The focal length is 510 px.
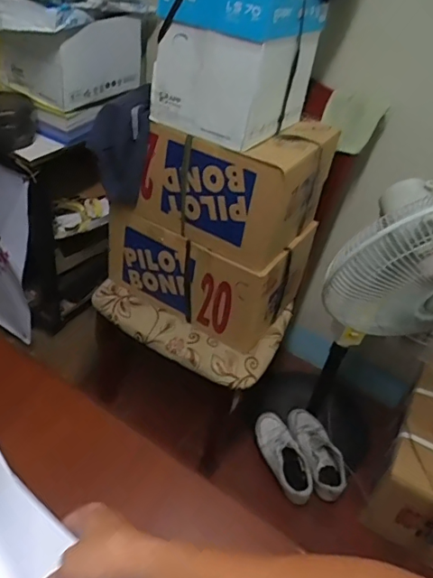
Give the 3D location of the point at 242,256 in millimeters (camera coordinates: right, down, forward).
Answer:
(54, -69, 1082)

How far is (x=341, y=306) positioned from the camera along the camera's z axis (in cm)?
103.2

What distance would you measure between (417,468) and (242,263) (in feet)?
2.232

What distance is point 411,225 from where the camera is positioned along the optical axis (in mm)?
833

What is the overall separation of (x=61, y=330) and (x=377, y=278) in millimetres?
1198

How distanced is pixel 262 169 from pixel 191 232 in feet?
0.800

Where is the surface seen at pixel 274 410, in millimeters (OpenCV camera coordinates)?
(173, 363, 1565)

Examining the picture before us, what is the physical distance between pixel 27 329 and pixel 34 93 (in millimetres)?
728

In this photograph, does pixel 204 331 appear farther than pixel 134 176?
Yes

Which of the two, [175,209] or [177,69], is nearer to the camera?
[177,69]

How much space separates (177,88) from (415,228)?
0.509 meters

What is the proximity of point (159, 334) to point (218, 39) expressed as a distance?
0.680 m

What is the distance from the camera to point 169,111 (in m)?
0.992

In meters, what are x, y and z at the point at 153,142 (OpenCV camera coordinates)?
(-0.132, -0.309, 1.046)

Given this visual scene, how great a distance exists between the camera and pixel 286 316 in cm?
136.7

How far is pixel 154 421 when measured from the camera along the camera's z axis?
1.643 m

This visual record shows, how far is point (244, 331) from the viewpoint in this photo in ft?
3.939

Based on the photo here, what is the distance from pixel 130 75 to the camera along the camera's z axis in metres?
1.357

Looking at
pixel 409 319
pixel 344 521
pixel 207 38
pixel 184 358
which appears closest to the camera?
pixel 207 38

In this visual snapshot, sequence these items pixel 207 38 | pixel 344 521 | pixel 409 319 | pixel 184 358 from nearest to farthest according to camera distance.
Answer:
pixel 207 38
pixel 409 319
pixel 184 358
pixel 344 521

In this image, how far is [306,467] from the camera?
4.746 feet

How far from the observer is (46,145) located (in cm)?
132.3

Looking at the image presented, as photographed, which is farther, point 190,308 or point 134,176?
point 190,308
